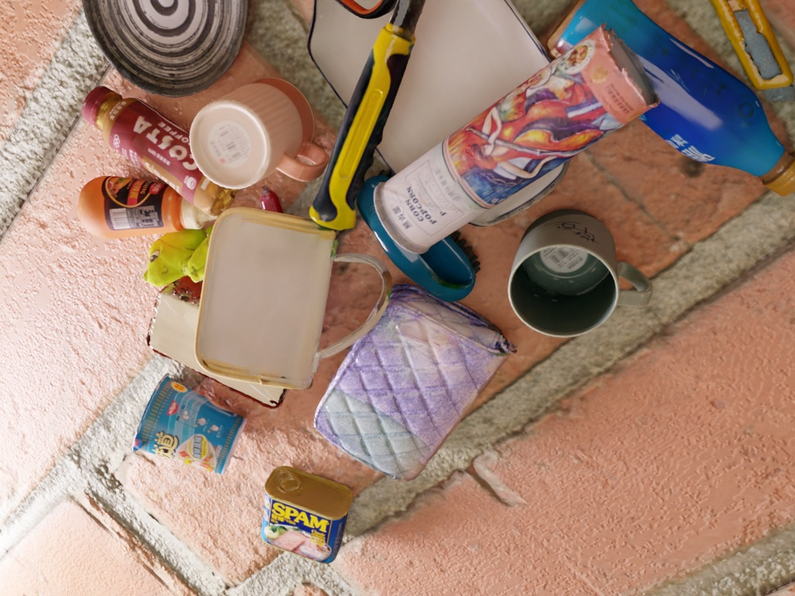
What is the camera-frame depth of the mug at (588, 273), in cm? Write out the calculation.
Opposite edges: (507, 285), (652, 285)
True size across the line of sight ≈ 12.3 cm
Size in the image = 652 - 507 = 145 px
Focal length ≈ 760 px
Depth = focal length * true size / size in the image = 760 * 12.3 / 145 = 64.5 cm
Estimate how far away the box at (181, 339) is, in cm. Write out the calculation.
Opposite edges: (172, 283), (275, 408)
True size across the line of sight ≈ 17.4 cm
Size in the image = sqrt((275 - 172)^2 + (408 - 283)^2) = 162 px
Depth = focal length * true size / size in the image = 760 * 17.4 / 162 = 81.6 cm
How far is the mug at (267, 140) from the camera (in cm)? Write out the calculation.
Opposite edges: (191, 152), (327, 152)
True size across the line of sight ≈ 12.4 cm
Size in the image = 327 - 191 = 136 px
Depth = focal length * true size / size in the image = 760 * 12.4 / 136 = 69.3 cm
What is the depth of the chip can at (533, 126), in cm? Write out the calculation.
Opposite edges: (380, 223), (637, 61)
True size across the line of sight ≈ 23.6 cm
Size in the image = sqrt((637 - 380)^2 + (223 - 61)^2) = 304 px
Depth = focal length * true size / size in the image = 760 * 23.6 / 304 = 59.0 cm
